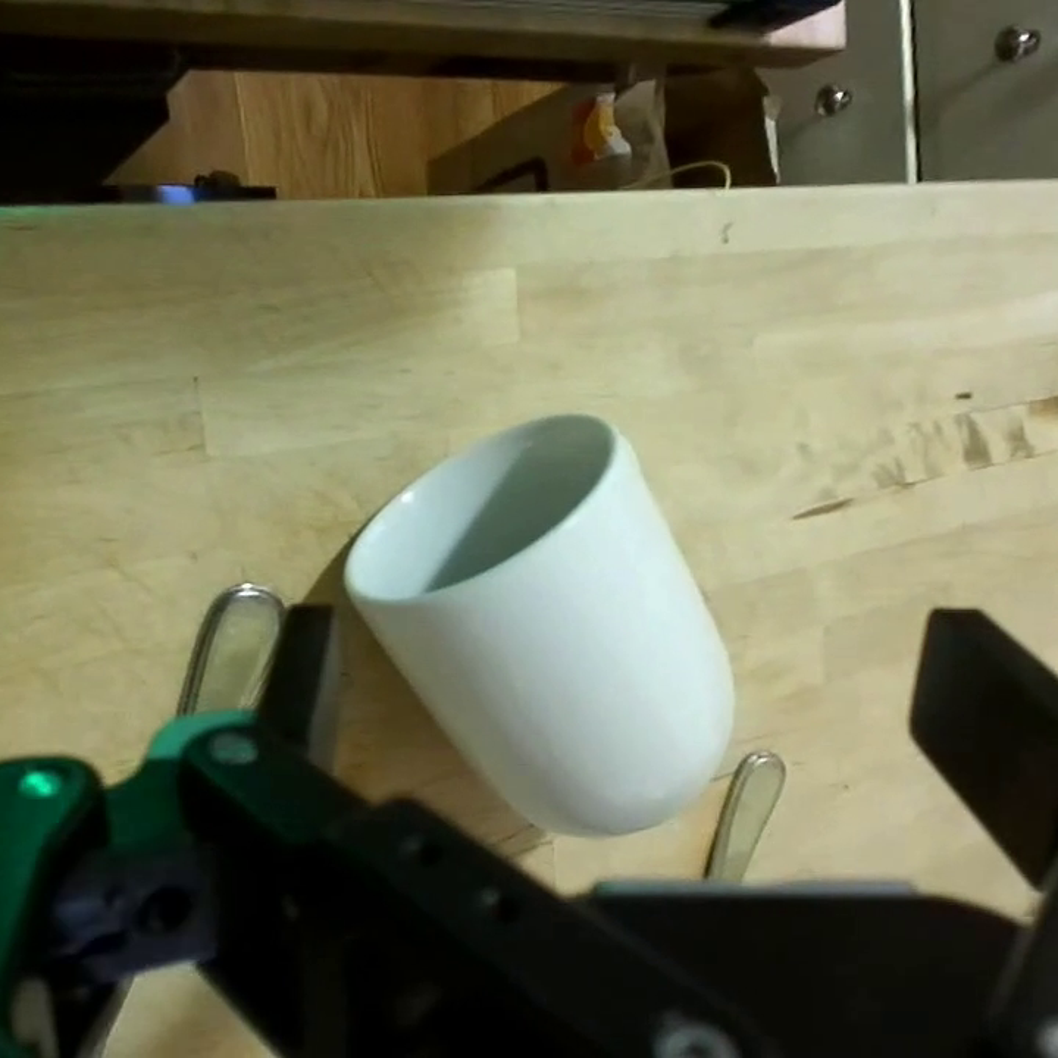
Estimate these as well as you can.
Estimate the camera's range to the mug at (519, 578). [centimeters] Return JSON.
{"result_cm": 24.8}
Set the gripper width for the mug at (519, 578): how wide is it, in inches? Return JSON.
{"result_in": 3.0}
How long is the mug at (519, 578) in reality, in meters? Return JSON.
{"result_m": 0.117}
